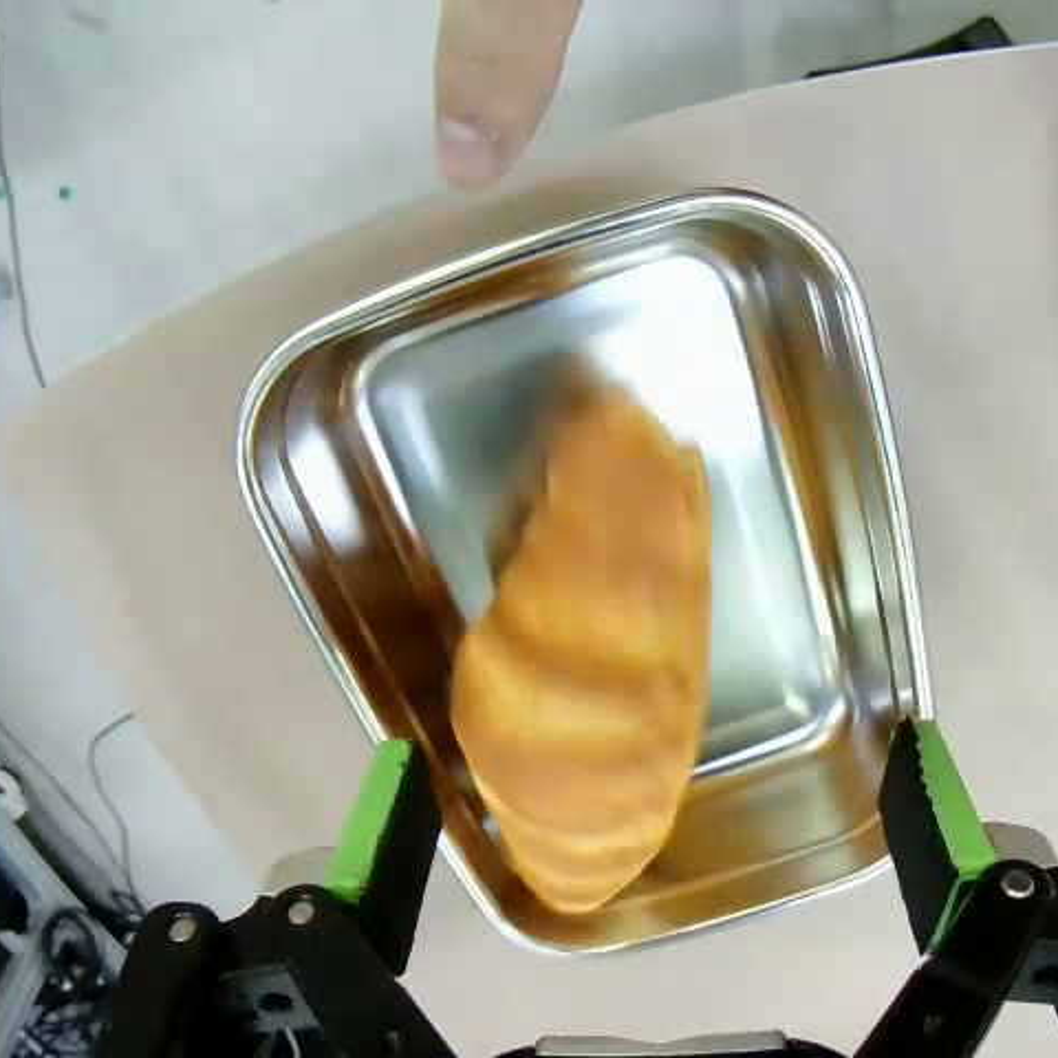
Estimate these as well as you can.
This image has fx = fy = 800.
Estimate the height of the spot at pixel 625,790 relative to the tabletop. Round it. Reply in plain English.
It's 3 inches up.
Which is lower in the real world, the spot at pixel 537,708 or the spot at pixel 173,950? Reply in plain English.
It's the spot at pixel 537,708.
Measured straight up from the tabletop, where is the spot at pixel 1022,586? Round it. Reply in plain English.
It's 0 inches up.
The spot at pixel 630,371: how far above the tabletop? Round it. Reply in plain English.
Its height is 0 inches.
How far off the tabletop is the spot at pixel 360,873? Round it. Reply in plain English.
Its height is 5 inches.
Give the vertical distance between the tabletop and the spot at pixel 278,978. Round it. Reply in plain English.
It's 6 inches up.
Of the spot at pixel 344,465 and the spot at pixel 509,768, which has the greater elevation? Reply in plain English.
It's the spot at pixel 509,768.
